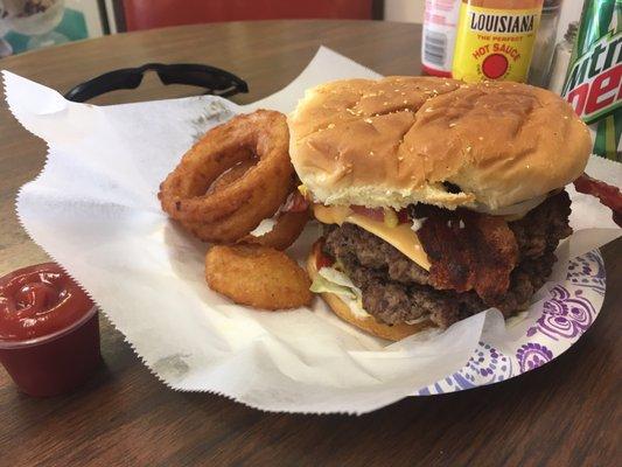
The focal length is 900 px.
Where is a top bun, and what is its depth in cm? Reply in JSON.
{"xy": [435, 141], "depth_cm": 34.8}
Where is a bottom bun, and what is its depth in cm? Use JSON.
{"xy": [367, 320], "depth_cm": 37.0}
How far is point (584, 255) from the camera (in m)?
0.383
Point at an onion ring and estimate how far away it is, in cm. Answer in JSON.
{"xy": [240, 192], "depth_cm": 38.8}
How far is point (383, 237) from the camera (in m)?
0.363
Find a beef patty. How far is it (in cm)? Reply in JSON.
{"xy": [414, 287], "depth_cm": 36.4}
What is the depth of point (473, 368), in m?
0.323
